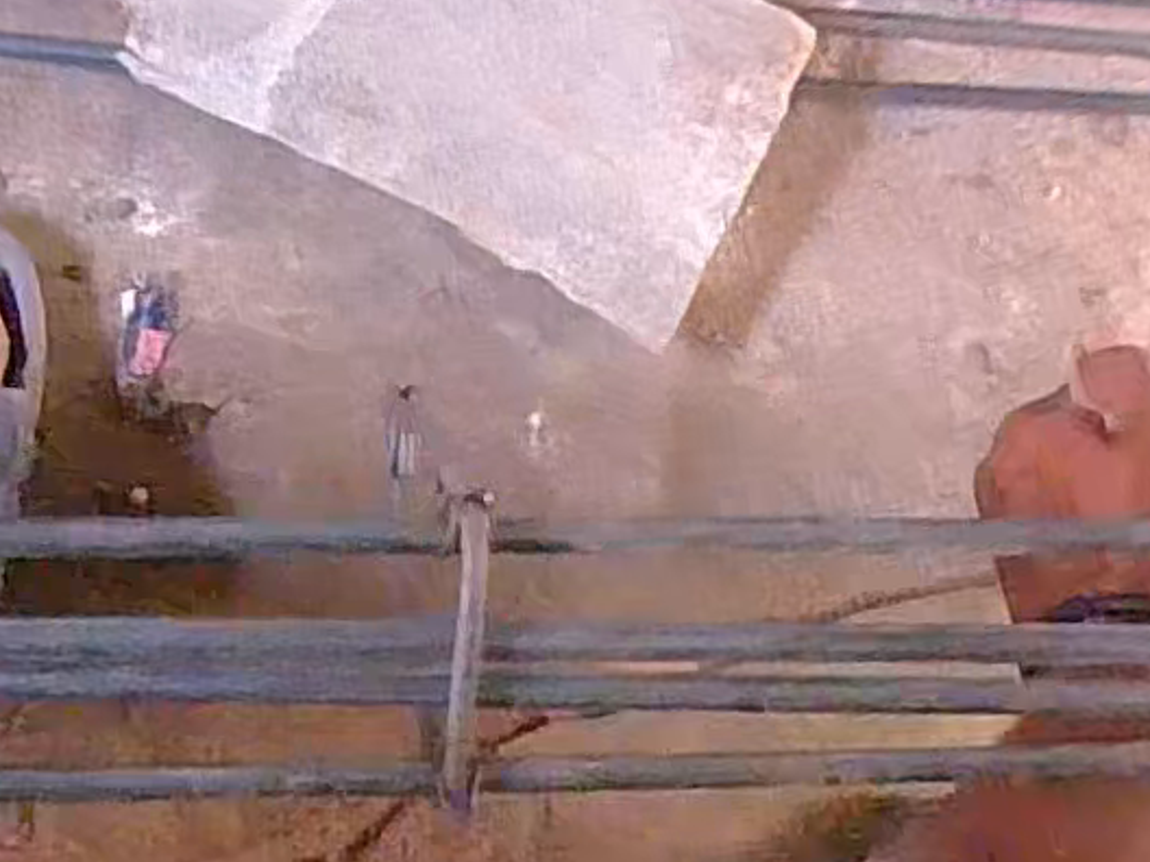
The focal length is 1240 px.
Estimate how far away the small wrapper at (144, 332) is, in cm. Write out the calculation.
Edges: (148, 283), (148, 378)
Actual size ≈ 3.2 cm
Apparent size = 378 - 283 = 95 px
Depth = focal length × actual size / apparent size = 1240 × 3.2 / 95 = 41.8 cm
